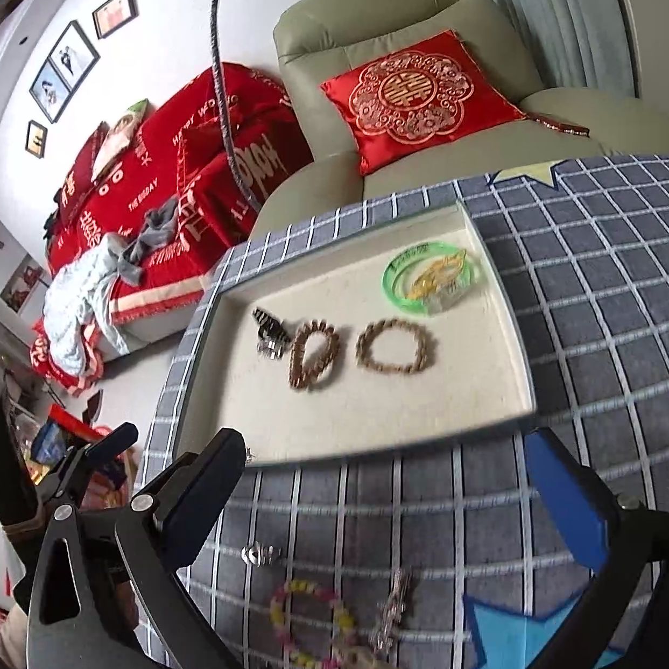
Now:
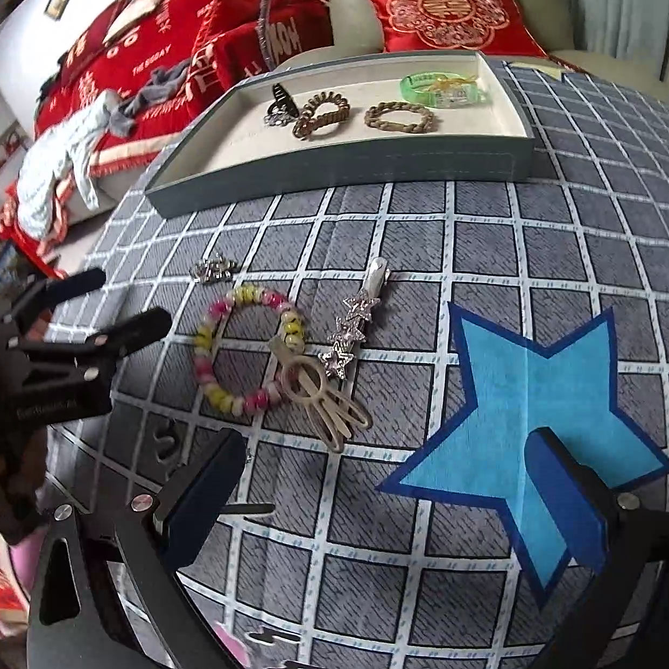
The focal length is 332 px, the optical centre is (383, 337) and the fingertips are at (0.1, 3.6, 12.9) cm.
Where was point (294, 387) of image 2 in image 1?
[354, 661]
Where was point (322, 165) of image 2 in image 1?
[332, 458]
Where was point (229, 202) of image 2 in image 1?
[255, 472]
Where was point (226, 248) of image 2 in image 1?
[268, 532]
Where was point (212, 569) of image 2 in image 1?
out of view
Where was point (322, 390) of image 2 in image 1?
[375, 664]
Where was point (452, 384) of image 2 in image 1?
[468, 652]
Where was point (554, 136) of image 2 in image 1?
[561, 320]
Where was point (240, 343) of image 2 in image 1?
[306, 620]
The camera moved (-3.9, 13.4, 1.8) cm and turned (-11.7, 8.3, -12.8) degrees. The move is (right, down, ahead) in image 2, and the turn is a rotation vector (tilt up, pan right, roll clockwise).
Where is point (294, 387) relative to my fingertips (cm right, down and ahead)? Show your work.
Match in image 1: (354, 661)
Lens distortion: too large to triangulate
Depth ~ 13.9 cm
Right of the camera ~ -3.9 cm
Down from the camera ~ 2.2 cm
Offset = (right, down, depth) - fingertips = (-3.9, 2.2, 13.9) - (0.1, 3.6, 12.9) = (-4.0, -1.4, 1.0) cm
Between the fingers? maybe
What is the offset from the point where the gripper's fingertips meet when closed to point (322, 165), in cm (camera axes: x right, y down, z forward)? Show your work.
Match in image 1: (332, 458)
Lens distortion: too large to triangulate
Depth ~ 18.6 cm
Right of the camera ~ -3.9 cm
Down from the camera ~ -10.8 cm
Offset = (right, down, depth) - fingertips = (-3.9, -10.8, 18.6) - (0.1, 3.6, 12.9) = (-4.0, -14.4, 5.7) cm
Between the fingers? no
